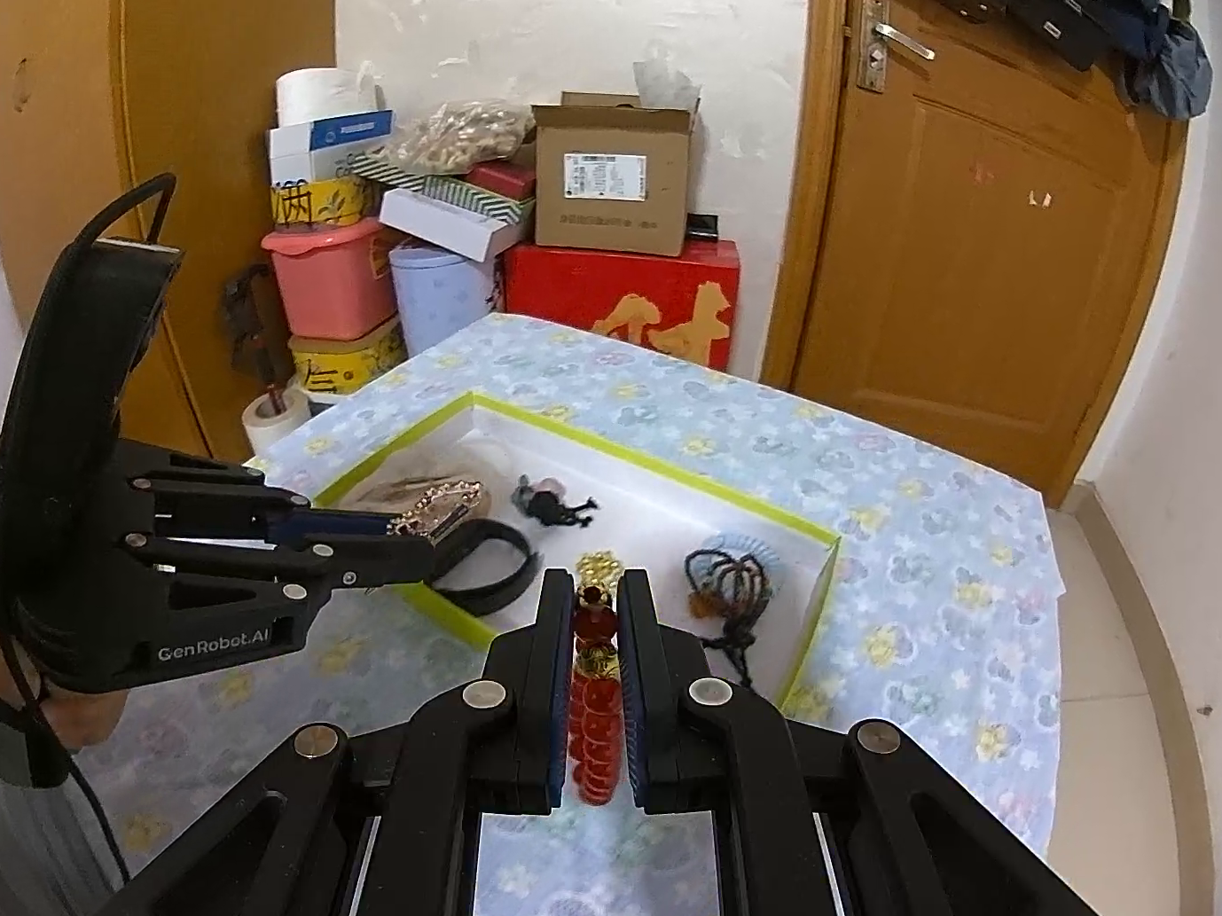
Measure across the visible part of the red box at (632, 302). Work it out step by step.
Real size ≈ 39.3 cm
Endpoints: (506, 299), (735, 305)
Size in the image = √((735 − 506)² + (305 − 299)²) = 229 px
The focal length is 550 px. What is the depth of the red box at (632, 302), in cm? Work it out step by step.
Depth = focal length × real size / size in the image = 550 × 39.3 / 229 = 94.4 cm
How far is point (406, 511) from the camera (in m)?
0.292
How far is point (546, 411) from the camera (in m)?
0.440
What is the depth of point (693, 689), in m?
0.075
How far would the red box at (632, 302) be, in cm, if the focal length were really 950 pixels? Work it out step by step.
Depth = focal length × real size / size in the image = 950 × 39.3 / 229 = 163.0 cm
